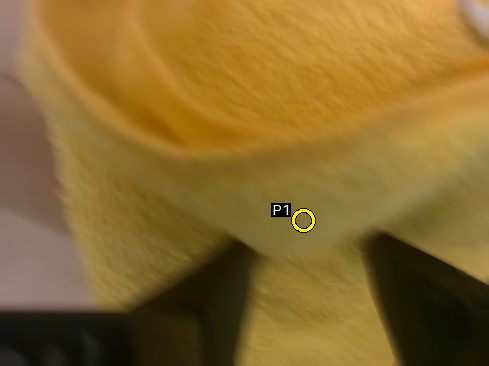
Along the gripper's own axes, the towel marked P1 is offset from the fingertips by 0.4 centimeters left, 1.4 centimeters up and 1.2 centimeters back.
